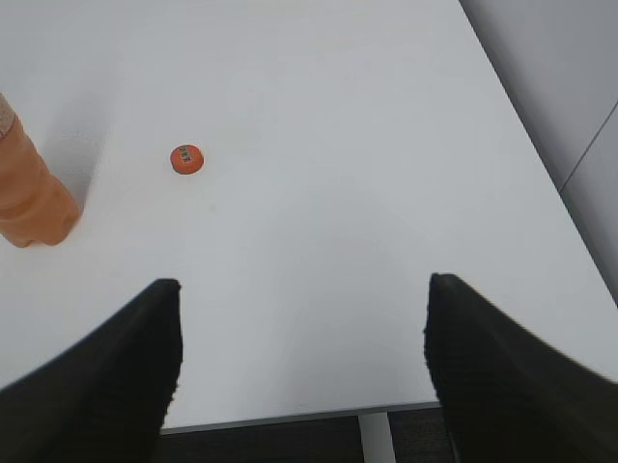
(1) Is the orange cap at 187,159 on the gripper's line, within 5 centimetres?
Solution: no
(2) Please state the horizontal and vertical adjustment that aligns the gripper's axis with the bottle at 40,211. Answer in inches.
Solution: left by 8.4 inches; down by 3.4 inches
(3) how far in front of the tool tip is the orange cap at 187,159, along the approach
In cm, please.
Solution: 33.9 centimetres
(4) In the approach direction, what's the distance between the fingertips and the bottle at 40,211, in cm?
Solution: 26.3 centimetres
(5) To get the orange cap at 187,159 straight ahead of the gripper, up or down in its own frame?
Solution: down
